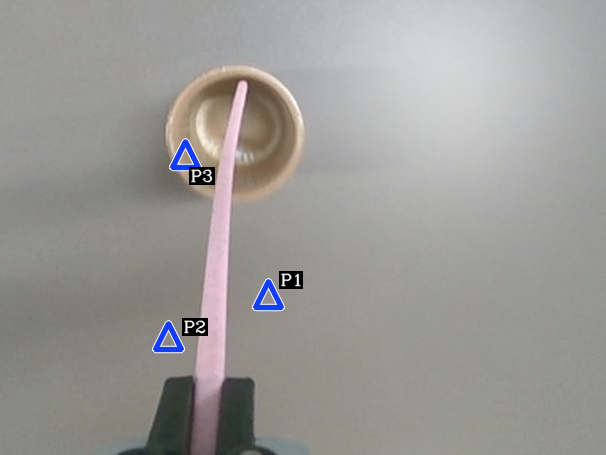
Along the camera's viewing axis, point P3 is 391 millimetres out.
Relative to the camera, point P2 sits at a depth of 515 millimetres.
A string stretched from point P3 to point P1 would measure 165 millimetres.
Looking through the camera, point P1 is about 513 millimetres away.
